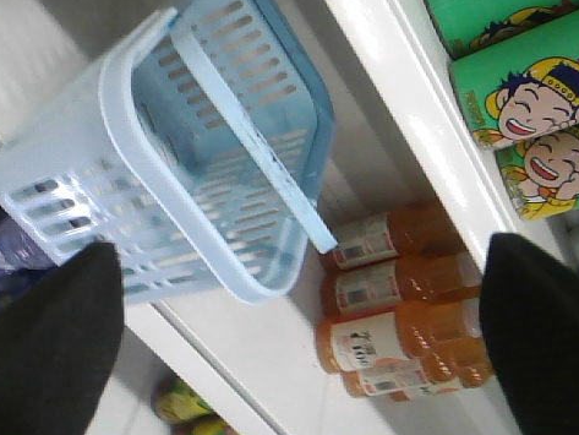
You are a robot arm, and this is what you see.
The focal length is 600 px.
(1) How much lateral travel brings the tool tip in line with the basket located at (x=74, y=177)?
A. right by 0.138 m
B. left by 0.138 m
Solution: B
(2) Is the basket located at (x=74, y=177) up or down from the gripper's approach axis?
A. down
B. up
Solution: A
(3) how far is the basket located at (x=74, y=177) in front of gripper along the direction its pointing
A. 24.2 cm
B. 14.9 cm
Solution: A
